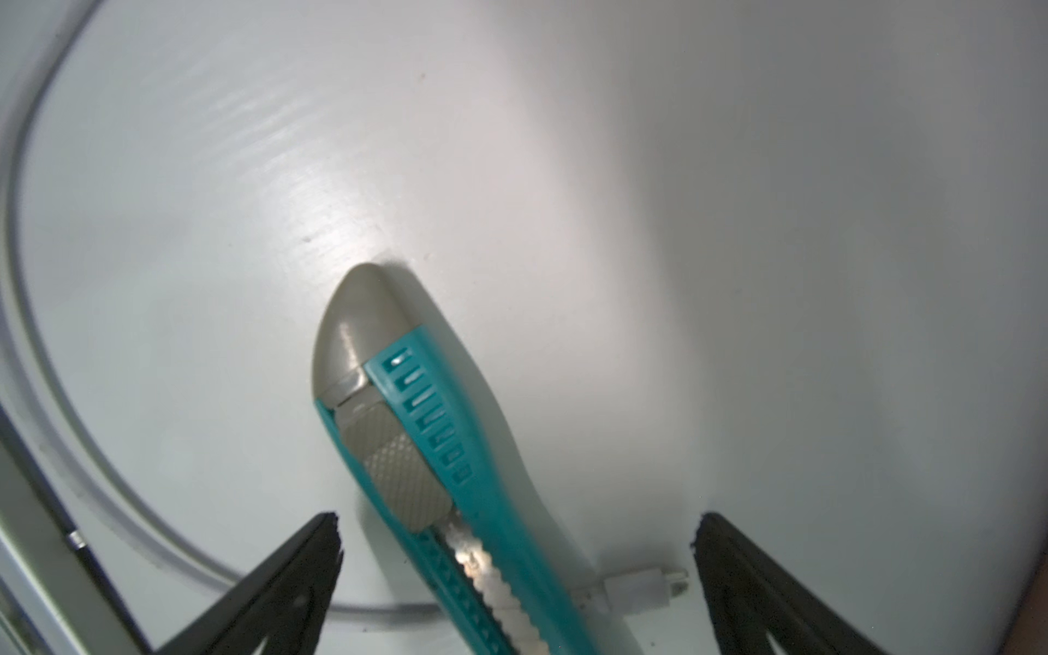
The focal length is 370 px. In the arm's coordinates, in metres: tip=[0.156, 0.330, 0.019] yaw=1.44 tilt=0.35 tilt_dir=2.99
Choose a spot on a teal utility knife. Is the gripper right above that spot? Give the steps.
Teal utility knife: pixel (398, 417)
Spot straight below the gripper: (517, 532)
Offset right in the image ≈ -0.030 m
Offset up in the image ≈ 0.029 m
Image right, in the arm's axes = (cos(yaw), sin(yaw)) = (cos(1.44), sin(1.44)) = (0.130, 0.991)
Image up, in the arm's axes = (-sin(yaw), cos(yaw)) = (-0.991, 0.130)
Move = offset right × image right + offset up × image up = -0.030 × (0.130, 0.991) + 0.029 × (-0.991, 0.130) = (-0.033, -0.026) m
Goal = tip + move = (0.156, 0.330) + (-0.033, -0.026) = (0.123, 0.304) m
Length of the move = √((-0.033)² + (-0.026)²) = 0.042 m
Lined up (within 0.02 m)? 0.042 ≥ 0.02, so no
